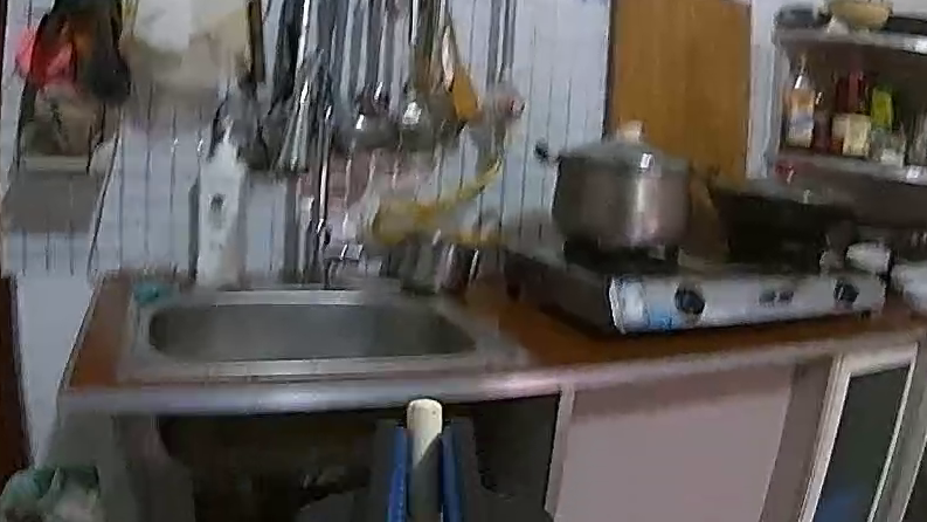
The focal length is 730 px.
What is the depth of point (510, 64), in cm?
141.0
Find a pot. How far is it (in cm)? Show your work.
Position in the image: (620, 193)
Edge pixels: (555, 186), (691, 186)
Span in the image = 691 − 555 = 136 px
Real span ≈ 23.1 cm
Depth = focal length × real span ÷ span in the image = 730 × 23.1 ÷ 136 = 124.0 cm
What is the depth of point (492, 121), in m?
1.376
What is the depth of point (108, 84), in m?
1.091
